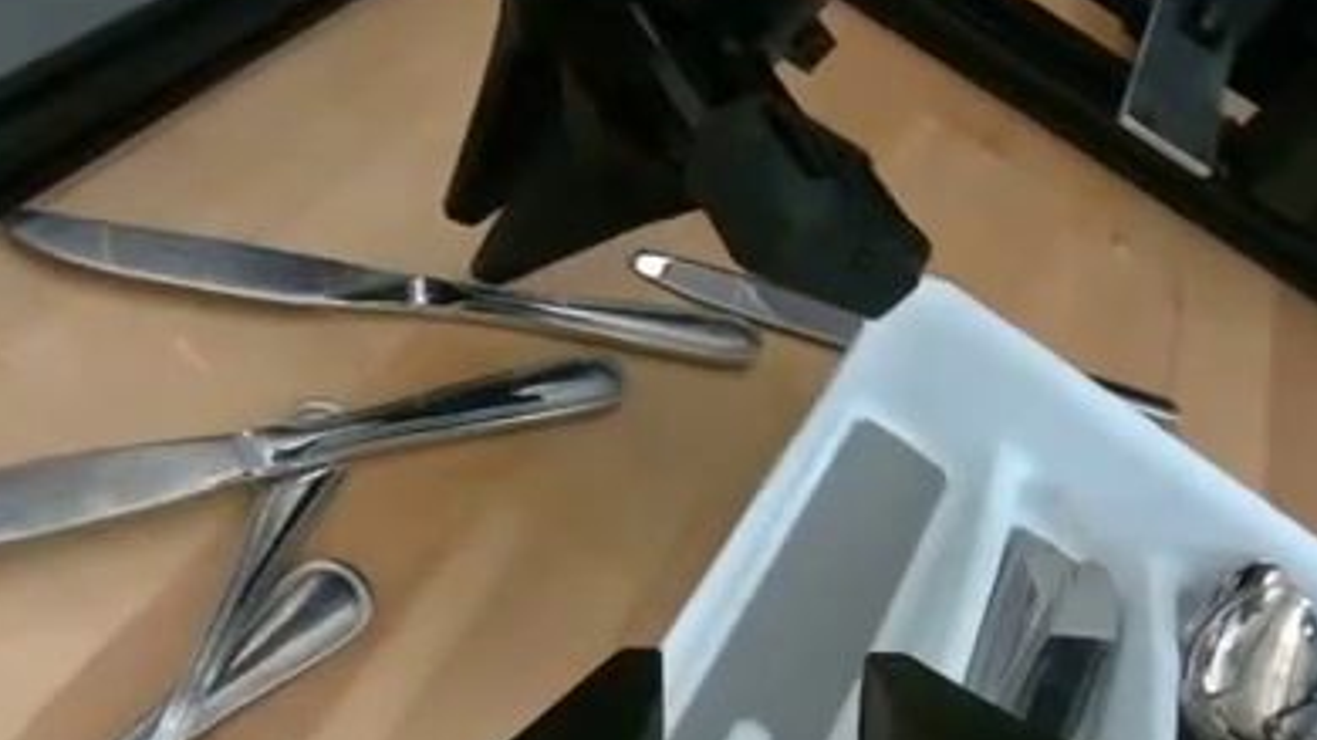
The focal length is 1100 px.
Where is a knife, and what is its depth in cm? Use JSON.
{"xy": [234, 268], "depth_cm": 29.8}
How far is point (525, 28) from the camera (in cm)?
27.2
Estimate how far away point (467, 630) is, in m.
0.26
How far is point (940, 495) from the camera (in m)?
0.34
